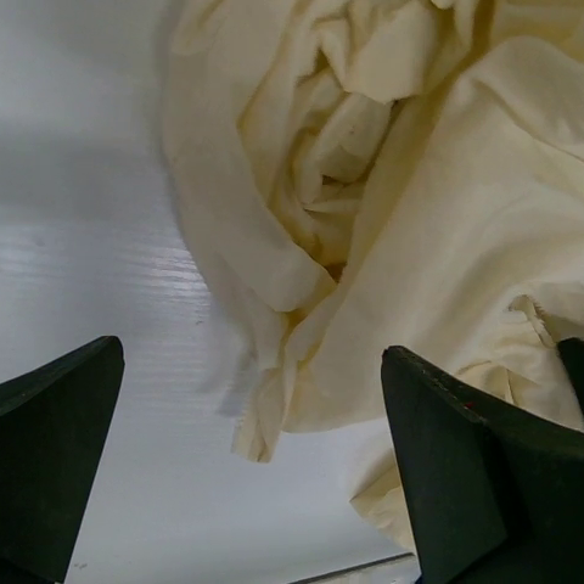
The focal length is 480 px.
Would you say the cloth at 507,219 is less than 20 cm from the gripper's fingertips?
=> yes
